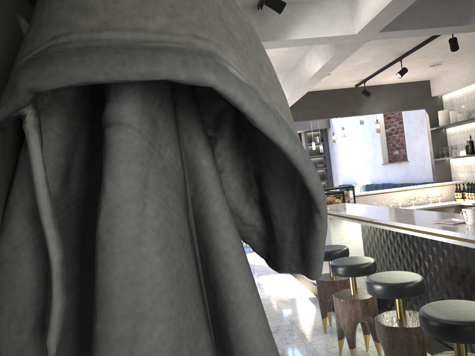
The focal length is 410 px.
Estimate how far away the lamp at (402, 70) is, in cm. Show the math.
Edges: (402, 60), (397, 76)
True size ≈ 23.4 cm
Size in the image = √((402 - 397)² + (76 - 60)²) = 17 px
Depth = focal length · true size / size in the image = 410 · 23.4 / 17 = 564.4 cm
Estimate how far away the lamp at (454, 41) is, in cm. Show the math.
Edges: (451, 34), (455, 51)
True size ≈ 19.7 cm
Size in the image = √((455 - 451)² + (51 - 34)²) = 17 px
Depth = focal length · true size / size in the image = 410 · 19.7 / 17 = 475.1 cm
